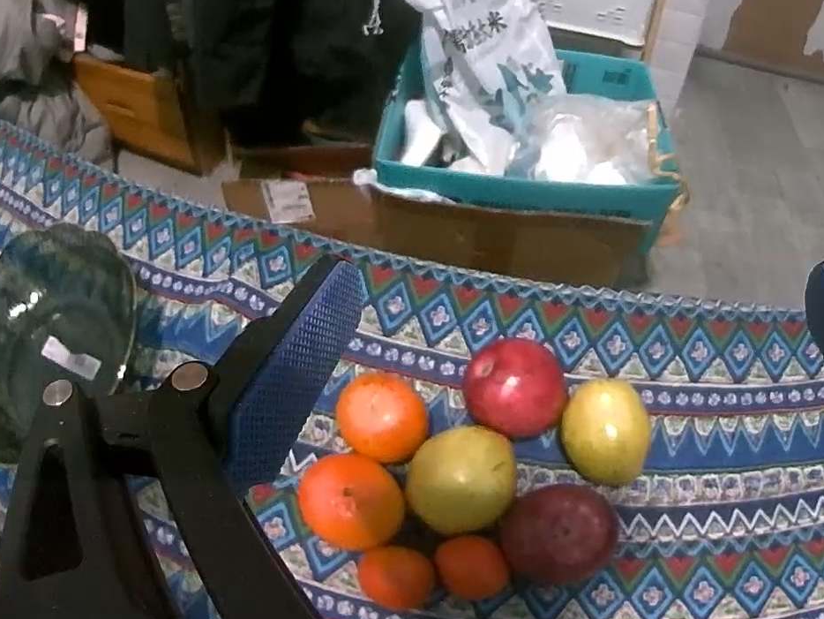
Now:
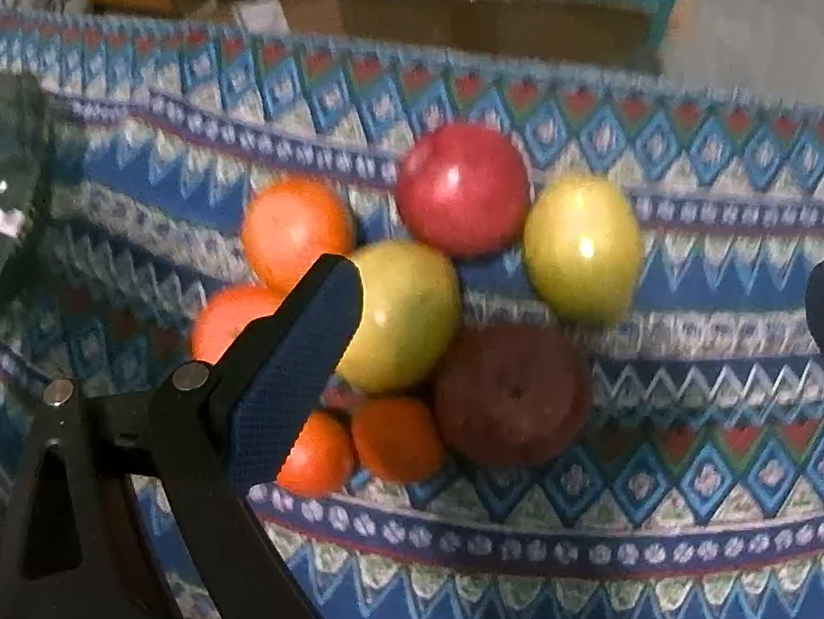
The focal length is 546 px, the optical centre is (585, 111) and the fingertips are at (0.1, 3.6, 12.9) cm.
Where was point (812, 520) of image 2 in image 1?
[788, 618]
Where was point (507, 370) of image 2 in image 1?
[559, 516]
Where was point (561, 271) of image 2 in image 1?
[593, 447]
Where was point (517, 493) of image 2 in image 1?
[559, 605]
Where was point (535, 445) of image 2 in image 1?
[581, 567]
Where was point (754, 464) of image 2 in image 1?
[739, 579]
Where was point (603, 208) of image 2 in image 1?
[624, 402]
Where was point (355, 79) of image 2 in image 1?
[415, 292]
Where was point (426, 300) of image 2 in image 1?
[497, 469]
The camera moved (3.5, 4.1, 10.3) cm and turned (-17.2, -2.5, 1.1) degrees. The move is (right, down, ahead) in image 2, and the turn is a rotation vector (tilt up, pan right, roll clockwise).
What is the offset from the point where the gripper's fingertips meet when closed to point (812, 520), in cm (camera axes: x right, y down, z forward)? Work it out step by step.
Match in image 1: (788, 618)
Lens distortion: too large to triangulate
Depth by eye: about 21.9 cm
Right of the camera: about 12.6 cm
Down from the camera: about 22.7 cm
From the fingertips = (right, down, depth) - fingertips = (12.6, 22.7, 21.9) - (0.1, 3.6, 12.9) = (12.5, 19.1, 9.0) cm
Would closing now pinch that exact spot? no
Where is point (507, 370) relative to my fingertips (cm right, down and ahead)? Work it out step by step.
Match in image 1: (559, 516)
Lens distortion: noticeable, but triangulation still works here
Corrected for the turn = (559, 516) rotated by (17.2, 2.5, -1.1) degrees = (590, 303)
Shift in x = 590 - 507 = 83 px
Pixels from centre = 590 - 585 = 5 px
Depth = (focal length * move right - pixels from centre * move ahead) / shift = (546 * 3.5 - 5 * 10.3) / 83 = (1911 - 51.5) / 83 = 1859.5 / 83 = 22.4 cm
Right of the camera: about -3.5 cm
Down from the camera: about 11.6 cm
From the fingertips = (right, down, depth) - fingertips = (-3.5, 11.6, 22.4) - (0.1, 3.6, 12.9) = (-3.6, 8.0, 9.5) cm
Would closing now pinch that exact spot? no
